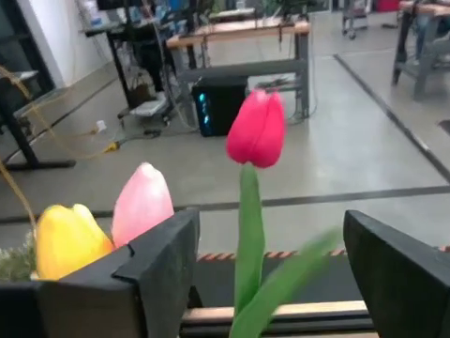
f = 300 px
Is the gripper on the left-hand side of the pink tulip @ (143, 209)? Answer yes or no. no
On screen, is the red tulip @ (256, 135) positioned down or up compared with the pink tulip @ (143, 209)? up
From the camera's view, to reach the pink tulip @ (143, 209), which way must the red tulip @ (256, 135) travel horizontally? left
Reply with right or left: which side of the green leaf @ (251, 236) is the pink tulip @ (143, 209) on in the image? left
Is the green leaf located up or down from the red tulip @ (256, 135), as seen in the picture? down
